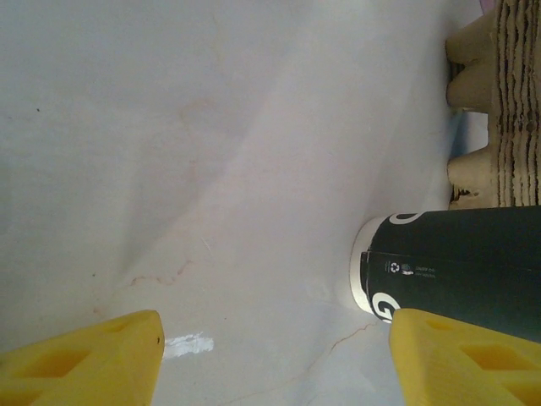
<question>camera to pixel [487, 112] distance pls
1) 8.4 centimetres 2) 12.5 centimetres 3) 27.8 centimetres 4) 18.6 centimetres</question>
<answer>3</answer>
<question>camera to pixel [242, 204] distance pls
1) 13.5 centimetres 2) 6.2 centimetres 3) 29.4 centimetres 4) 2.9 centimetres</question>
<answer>1</answer>
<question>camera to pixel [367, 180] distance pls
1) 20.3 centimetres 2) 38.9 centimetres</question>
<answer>1</answer>
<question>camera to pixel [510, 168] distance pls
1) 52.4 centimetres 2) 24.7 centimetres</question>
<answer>2</answer>
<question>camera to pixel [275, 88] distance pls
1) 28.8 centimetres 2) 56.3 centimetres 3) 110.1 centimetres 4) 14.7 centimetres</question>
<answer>4</answer>
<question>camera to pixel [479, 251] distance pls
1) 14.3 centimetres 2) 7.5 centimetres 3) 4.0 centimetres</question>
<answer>1</answer>
